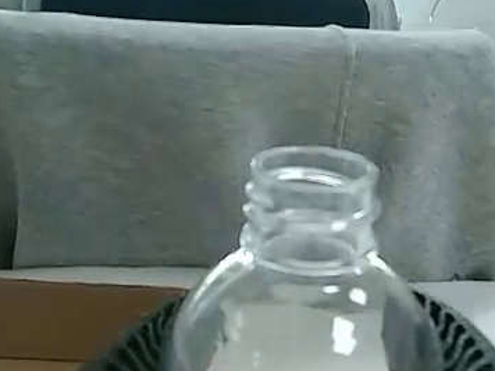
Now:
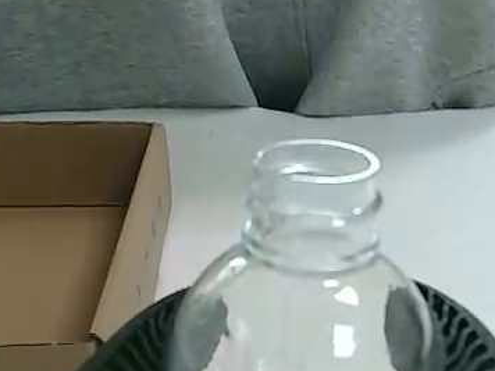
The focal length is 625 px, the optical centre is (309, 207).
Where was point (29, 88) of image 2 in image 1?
[83, 248]
